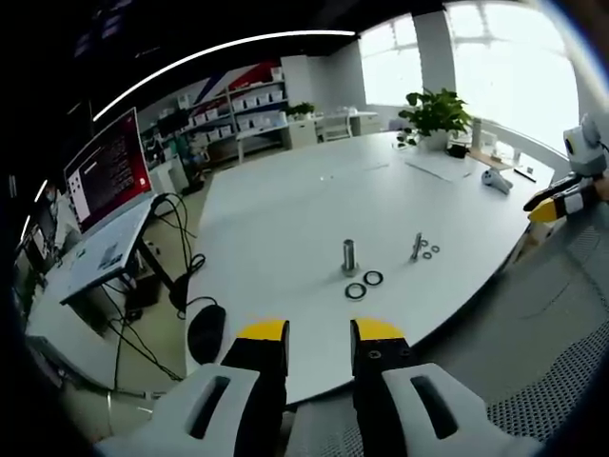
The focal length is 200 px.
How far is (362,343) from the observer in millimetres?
80

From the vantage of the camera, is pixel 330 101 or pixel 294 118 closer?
pixel 294 118

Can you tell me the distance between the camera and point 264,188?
723 millimetres

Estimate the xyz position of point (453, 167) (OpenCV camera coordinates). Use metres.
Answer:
(0.590, -0.274, 0.687)

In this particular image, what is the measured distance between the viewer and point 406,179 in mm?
628

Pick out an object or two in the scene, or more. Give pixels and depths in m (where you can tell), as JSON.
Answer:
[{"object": "potted plant", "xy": [435, 115], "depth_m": 0.776}, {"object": "monitor", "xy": [109, 167]}, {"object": "large white table", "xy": [284, 205], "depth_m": 0.592}, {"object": "side desk", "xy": [100, 252]}]

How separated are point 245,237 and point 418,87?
3.464 m

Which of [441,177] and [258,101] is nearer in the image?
[441,177]

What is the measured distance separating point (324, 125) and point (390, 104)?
1473 millimetres

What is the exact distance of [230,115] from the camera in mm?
4288

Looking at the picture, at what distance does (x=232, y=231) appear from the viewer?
51.8cm

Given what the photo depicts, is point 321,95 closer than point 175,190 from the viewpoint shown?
No

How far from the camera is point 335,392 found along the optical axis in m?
0.196

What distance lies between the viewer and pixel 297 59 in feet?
12.990

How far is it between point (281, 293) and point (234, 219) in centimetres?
33.6

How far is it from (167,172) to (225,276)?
3655 mm

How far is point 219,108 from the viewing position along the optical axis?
4.142 meters

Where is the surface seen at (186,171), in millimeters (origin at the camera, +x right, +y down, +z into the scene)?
(-2657, -1200, 3343)
